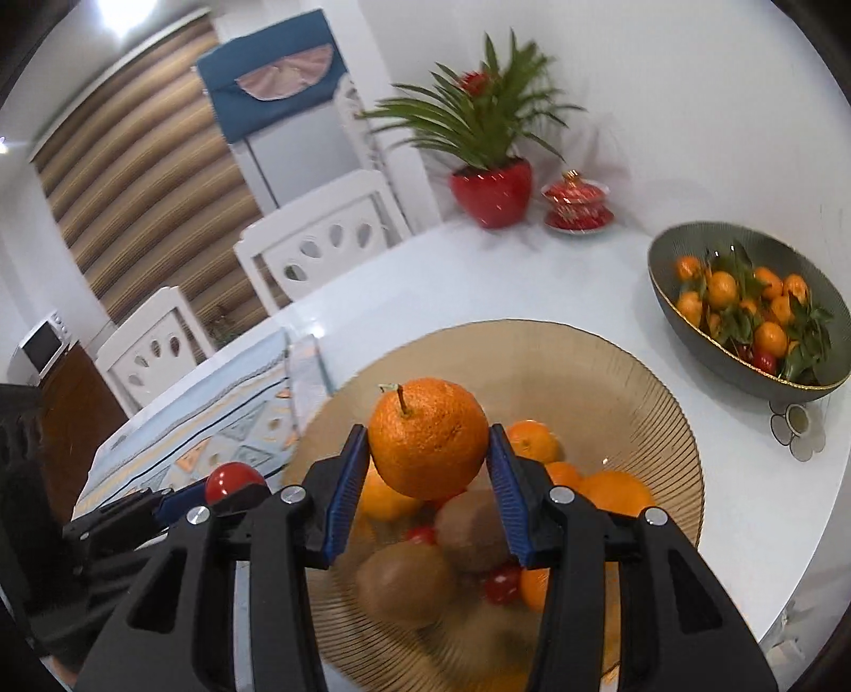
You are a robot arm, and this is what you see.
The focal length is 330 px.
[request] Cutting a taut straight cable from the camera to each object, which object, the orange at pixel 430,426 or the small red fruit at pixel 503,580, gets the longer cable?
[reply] the small red fruit
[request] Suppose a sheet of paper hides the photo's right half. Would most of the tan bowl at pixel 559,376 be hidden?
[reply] yes
